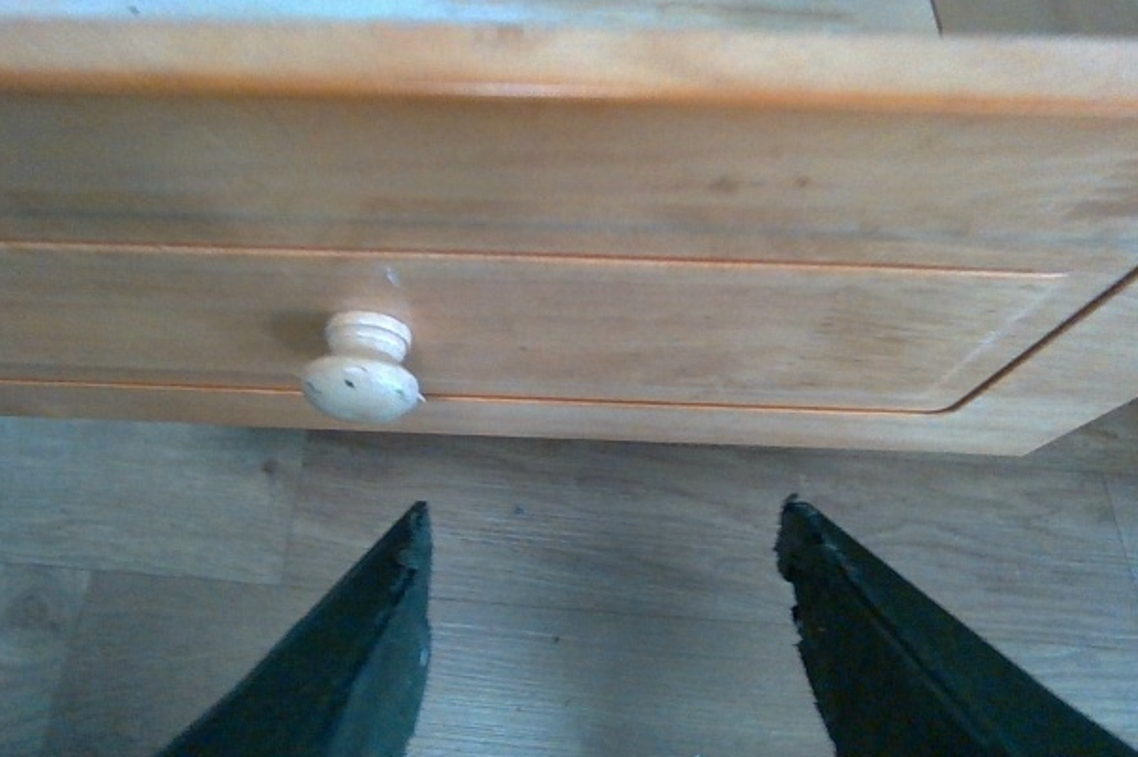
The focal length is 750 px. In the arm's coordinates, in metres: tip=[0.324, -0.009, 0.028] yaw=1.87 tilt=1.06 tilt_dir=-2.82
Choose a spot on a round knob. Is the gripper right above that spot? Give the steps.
Round knob: pixel (362, 366)
Where the gripper would land: (570, 729)
Offset right in the image ≈ -0.045 m
Offset up in the image ≈ 0.042 m
Image right, in the arm's axes = (cos(yaw), sin(yaw)) = (cos(1.87), sin(1.87)) = (-0.295, 0.956)
Image up, in the arm's axes = (-sin(yaw), cos(yaw)) = (-0.956, -0.295)
Move = offset right * image right + offset up * image up = -0.045 * (-0.295, 0.956) + 0.042 * (-0.956, -0.295) = (-0.027, -0.055) m
New position = tip + move = (0.324, -0.009) + (-0.027, -0.055) = (0.297, -0.064) m
Distance to move = sqrt((-0.027)^2 + (-0.055)^2) = 0.061 m
Lined up (within 0.02 m)? 0.061 >= 0.02, so no
